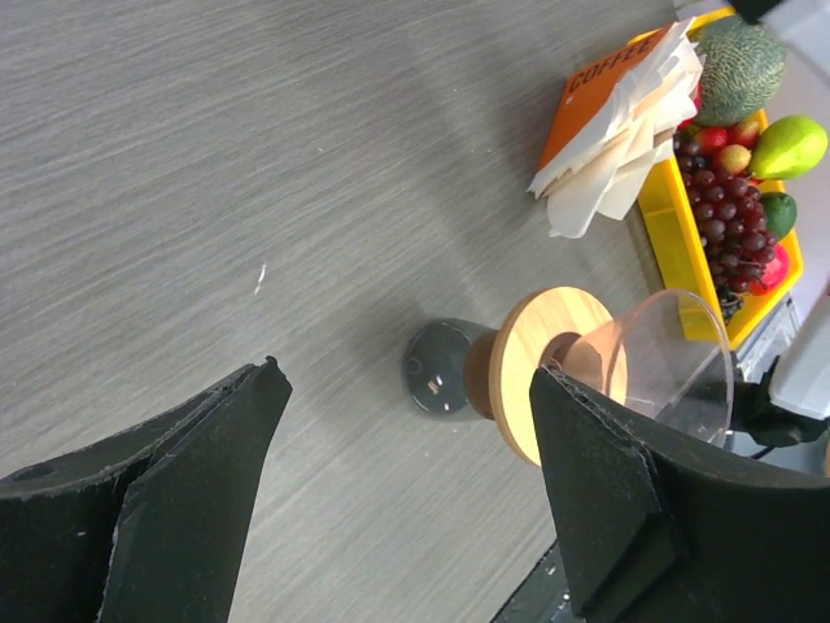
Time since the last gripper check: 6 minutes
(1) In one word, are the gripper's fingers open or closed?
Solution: Open
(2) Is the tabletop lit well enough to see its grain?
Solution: Yes, it's well lit
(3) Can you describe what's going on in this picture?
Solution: Two dark gripper fingers reach over a grey wood-grain table toward an object with a round wooden disc, a dark rounded end and a clear flared part. Near the top right is an orange packet with pale paper sheets coming out of it. Beyond that is a yellow container of fruit, including grapes.
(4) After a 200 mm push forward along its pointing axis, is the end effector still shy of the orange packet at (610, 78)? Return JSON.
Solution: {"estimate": true}
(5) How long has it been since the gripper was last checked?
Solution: 6 minutes
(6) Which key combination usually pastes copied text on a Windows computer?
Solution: Ctrl+V
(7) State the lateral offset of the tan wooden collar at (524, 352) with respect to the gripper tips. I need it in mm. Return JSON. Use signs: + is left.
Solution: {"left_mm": -70}
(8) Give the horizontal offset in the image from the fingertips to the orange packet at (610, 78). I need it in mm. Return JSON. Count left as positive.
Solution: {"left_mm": -188}
